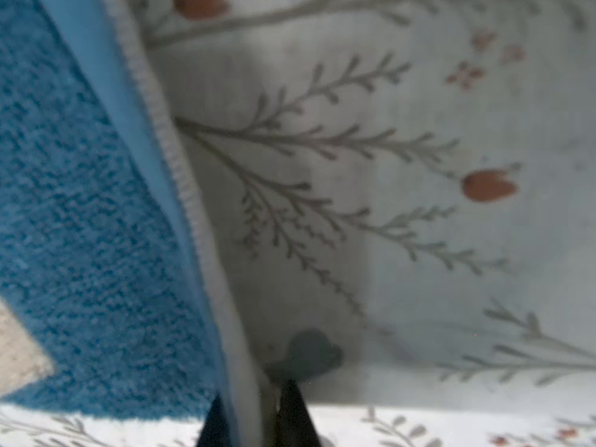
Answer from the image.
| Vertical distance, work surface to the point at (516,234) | 0 centimeters |
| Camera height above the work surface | 5 centimeters |
